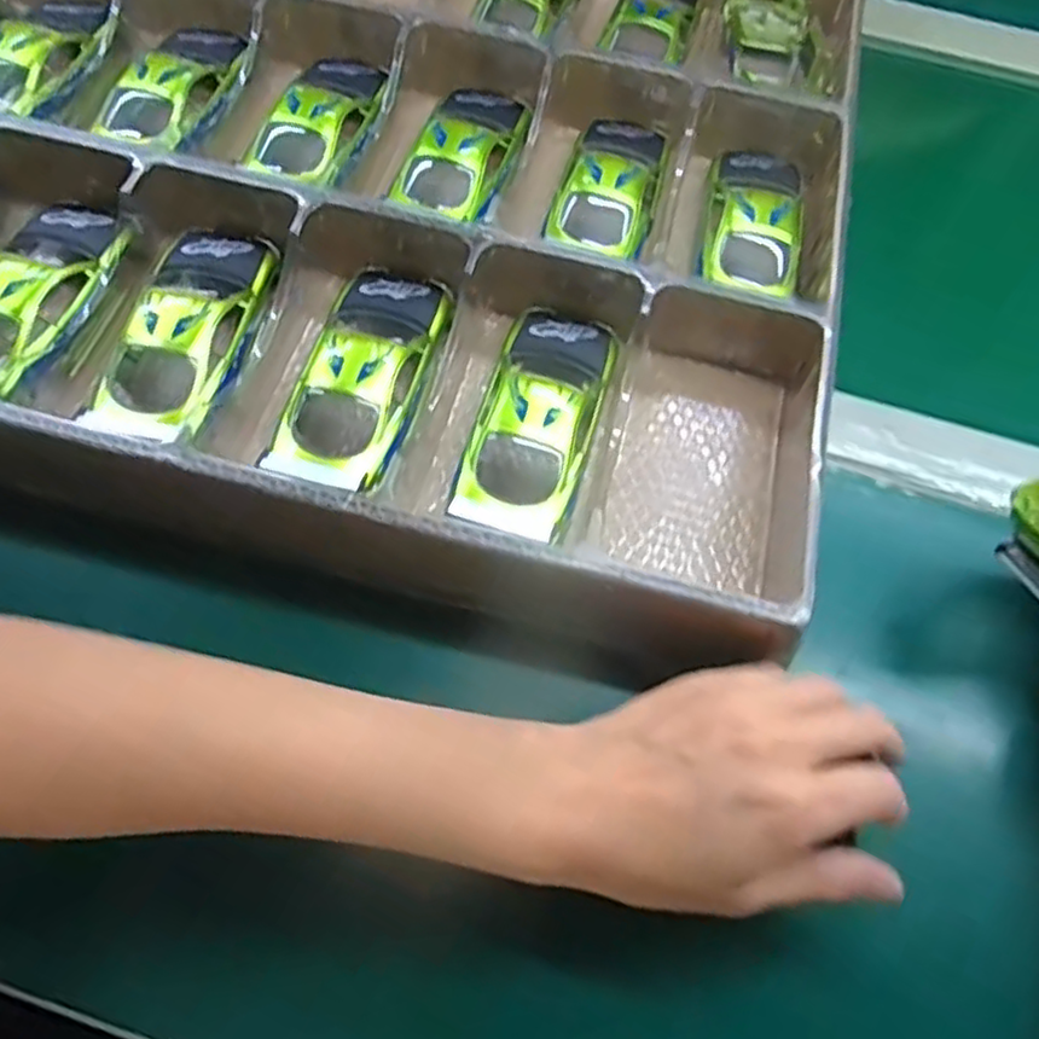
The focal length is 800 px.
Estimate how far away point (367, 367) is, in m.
0.34
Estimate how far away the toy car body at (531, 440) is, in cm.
34.8
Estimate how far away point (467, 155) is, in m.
0.41
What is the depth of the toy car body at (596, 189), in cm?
41.4
